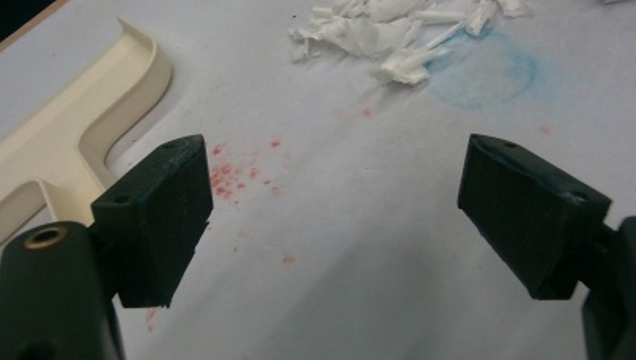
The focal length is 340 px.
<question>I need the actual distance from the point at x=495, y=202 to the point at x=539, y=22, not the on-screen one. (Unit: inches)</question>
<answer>About 5 in apart.</answer>
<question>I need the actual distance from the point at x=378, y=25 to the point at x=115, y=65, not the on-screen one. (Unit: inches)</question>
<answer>About 7 in apart.</answer>
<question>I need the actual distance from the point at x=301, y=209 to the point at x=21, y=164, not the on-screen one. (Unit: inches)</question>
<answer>About 8 in apart.</answer>
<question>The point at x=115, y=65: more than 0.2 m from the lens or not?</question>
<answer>yes</answer>
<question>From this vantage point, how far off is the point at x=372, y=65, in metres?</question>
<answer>The point at x=372, y=65 sits about 0.17 m away.</answer>
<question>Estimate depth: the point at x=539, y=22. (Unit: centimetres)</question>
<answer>It's roughly 15 cm from the lens.</answer>
